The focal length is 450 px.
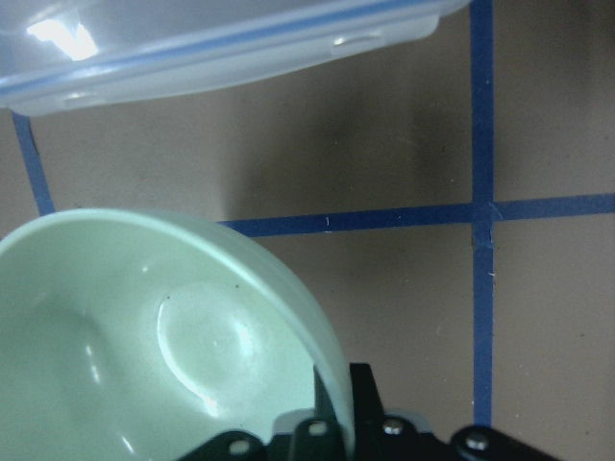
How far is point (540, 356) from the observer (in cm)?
24.4

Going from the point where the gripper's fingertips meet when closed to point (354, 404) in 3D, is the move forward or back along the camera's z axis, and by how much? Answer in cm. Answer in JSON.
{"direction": "back", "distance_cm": 3.0}

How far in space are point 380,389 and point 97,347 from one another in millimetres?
156

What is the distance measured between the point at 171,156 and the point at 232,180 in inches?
1.37

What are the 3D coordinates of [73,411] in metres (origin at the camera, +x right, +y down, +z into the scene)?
(-0.094, 0.072, 0.177)

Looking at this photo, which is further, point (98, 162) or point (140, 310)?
point (98, 162)

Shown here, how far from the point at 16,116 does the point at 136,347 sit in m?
0.148

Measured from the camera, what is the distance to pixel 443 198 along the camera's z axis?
0.742 feet

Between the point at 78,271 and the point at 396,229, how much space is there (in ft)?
0.488

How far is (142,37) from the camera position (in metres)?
0.223

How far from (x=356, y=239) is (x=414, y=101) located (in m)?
0.075

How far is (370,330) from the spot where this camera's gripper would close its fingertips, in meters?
0.094

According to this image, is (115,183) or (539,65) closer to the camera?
(539,65)

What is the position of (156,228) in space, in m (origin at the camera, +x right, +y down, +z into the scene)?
(-0.049, -0.001, 0.144)

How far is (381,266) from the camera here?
0.240 m

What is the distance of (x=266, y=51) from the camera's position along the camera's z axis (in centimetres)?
14.6

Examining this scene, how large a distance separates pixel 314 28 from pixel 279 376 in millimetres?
141

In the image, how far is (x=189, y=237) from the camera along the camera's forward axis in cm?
14.0

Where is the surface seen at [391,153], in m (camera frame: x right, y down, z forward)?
(0.041, -0.039, 0.223)

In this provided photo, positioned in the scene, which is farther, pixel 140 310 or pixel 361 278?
pixel 361 278

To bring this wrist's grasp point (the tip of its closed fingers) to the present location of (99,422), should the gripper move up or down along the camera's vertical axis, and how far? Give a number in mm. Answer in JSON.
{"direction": "down", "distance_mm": 21}

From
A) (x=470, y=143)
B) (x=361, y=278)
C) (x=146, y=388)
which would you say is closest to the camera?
(x=146, y=388)

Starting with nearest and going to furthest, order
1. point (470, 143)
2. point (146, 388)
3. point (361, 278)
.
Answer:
1. point (146, 388)
2. point (470, 143)
3. point (361, 278)

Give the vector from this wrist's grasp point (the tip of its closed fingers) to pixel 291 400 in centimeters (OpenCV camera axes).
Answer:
(-1.9, 1.5, 3.1)

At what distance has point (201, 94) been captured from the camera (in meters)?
0.227

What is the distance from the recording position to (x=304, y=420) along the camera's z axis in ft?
0.384

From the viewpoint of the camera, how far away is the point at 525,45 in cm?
20.2
